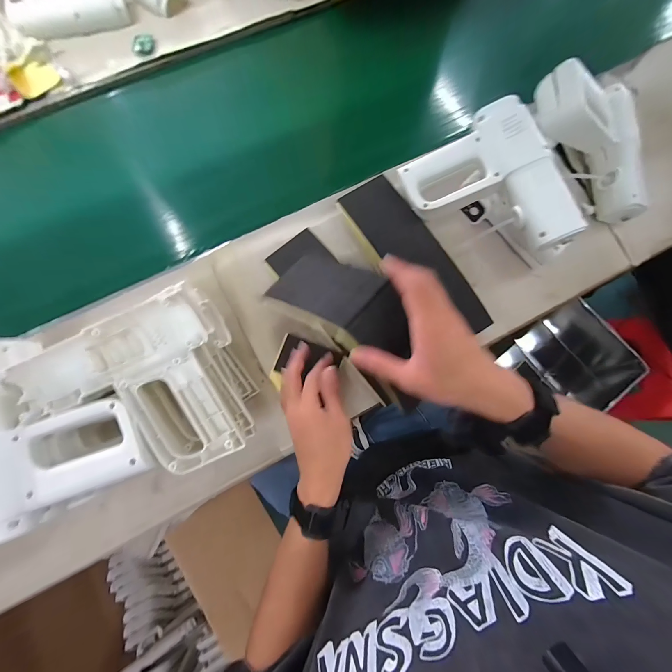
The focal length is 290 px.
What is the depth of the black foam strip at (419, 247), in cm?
46.3
